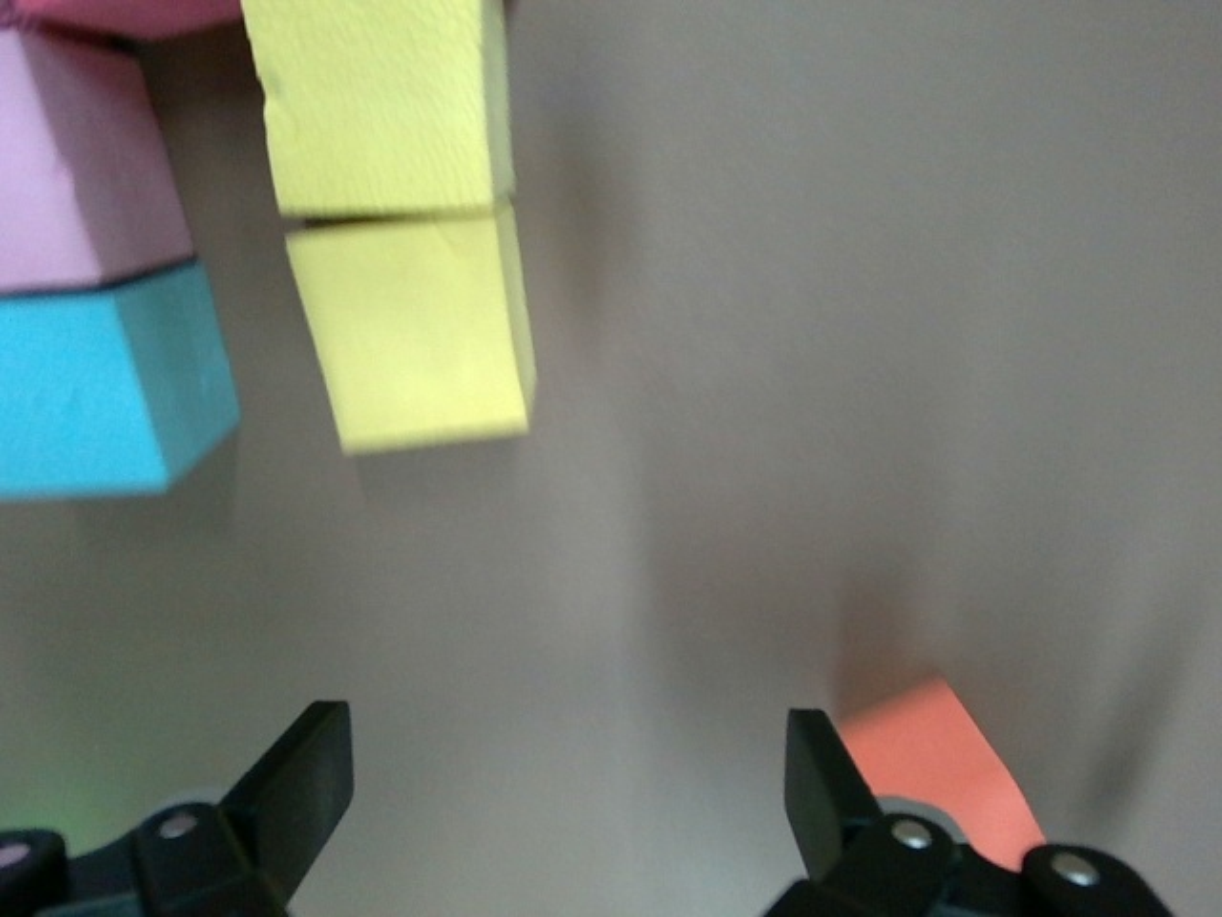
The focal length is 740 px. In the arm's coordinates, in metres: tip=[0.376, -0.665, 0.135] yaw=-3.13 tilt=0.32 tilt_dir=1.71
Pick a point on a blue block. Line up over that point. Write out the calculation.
Blue block: pixel (105, 392)
Going straight down, the gripper lands at: (574, 480)
Error right in the image ~ -0.135 m
Error up in the image ~ 0.060 m
Image right, in the arm's axes = (cos(yaw), sin(yaw)) = (cos(-3.13), sin(-3.13)) = (-1.000, -0.012)
Image up, in the arm's axes = (-sin(yaw), cos(yaw)) = (0.012, -1.000)
Move = error right * image right + error up * image up = -0.135 * (-1.000, -0.012) + 0.060 * (0.012, -1.000) = (0.136, -0.058) m
Target = tip + move = (0.376, -0.665) + (0.136, -0.058) = (0.512, -0.723) m
Distance to move = sqrt(0.136**2 + (-0.058)**2) = 0.148 m
Lined up to begin with (within 0.02 m)? 0.148 >= 0.02, so no
